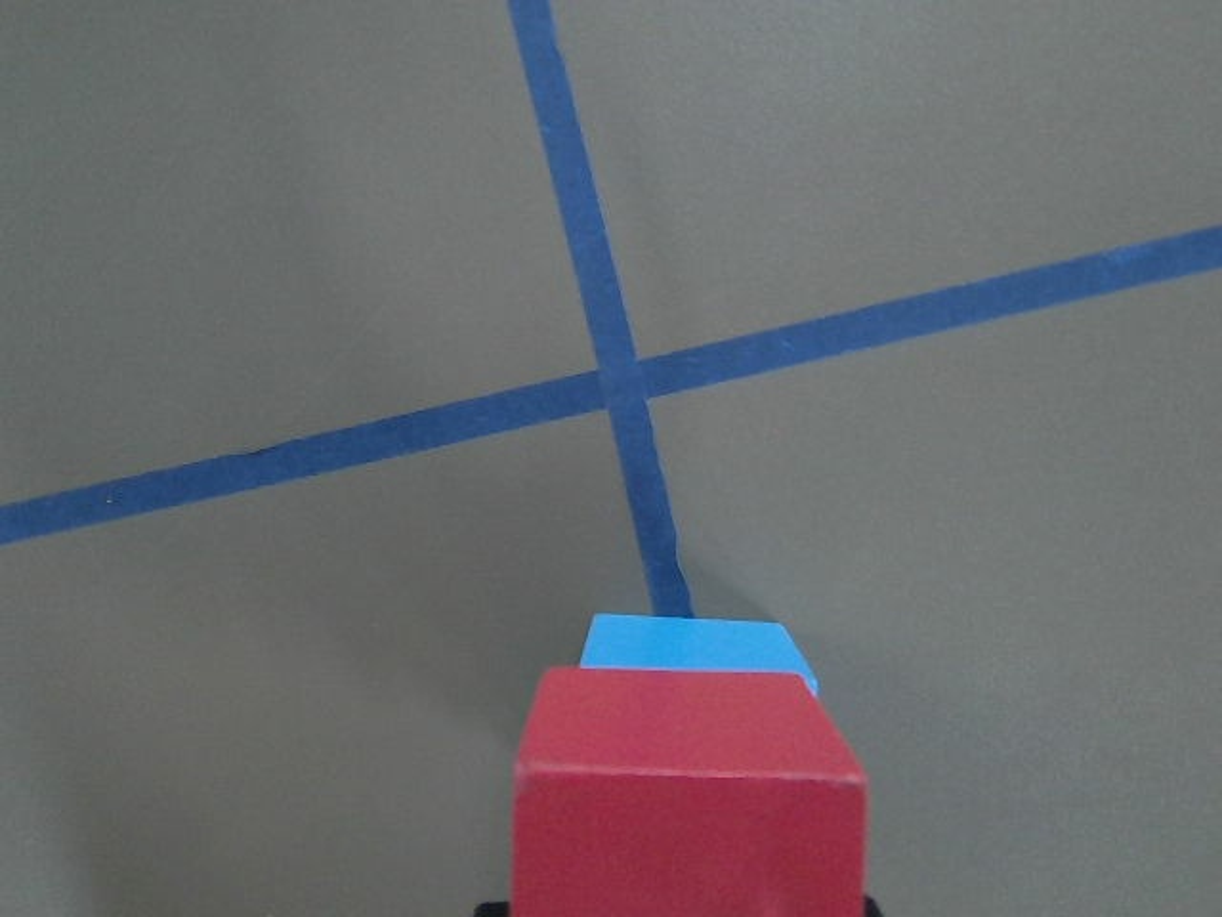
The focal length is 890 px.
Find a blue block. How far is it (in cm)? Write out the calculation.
Location: (625, 640)
Edges: (588, 634), (804, 660)
Size in the image = √((804 − 588)² + (660 − 634)²) = 218 px
Physical size ≈ 4.9 cm
Depth = focal length × physical size ÷ size in the image = 890 × 4.9 ÷ 218 = 20.0 cm
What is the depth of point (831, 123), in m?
0.22
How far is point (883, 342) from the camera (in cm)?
22.0
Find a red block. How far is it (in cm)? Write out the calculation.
Location: (680, 793)
Edges: (516, 792), (865, 792)
Size in the image = 865 − 516 = 349 px
Physical size ≈ 5.0 cm
Depth = focal length × physical size ÷ size in the image = 890 × 5.0 ÷ 349 = 12.8 cm
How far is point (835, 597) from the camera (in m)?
0.22
